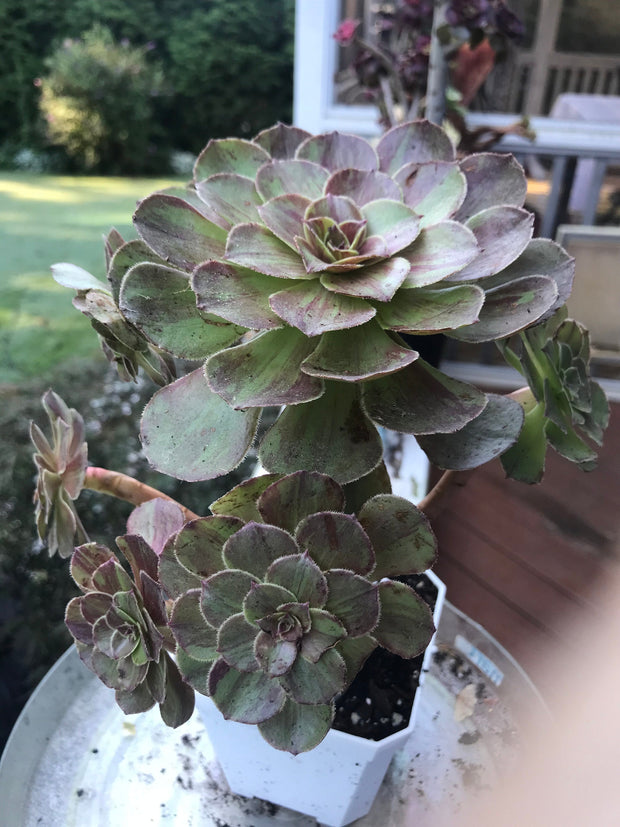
| real distance the aeonium rosette at (329, 293) to the green and purple leaf at (172, 313) (inches) | 2.8 |
| closer to camera (the green and purple leaf at (172, 313) vs pixel (276, 146)) | green and purple leaf at (172, 313) |
| pixel (192, 625) camera range (inches) | 15.1 |
| depth at pixel (286, 687) (inches) | 14.2 |
| the aeonium rosette at (329, 293) camera range (inches) | 15.3 |
| depth of pixel (300, 220) (inches) | 15.9 |
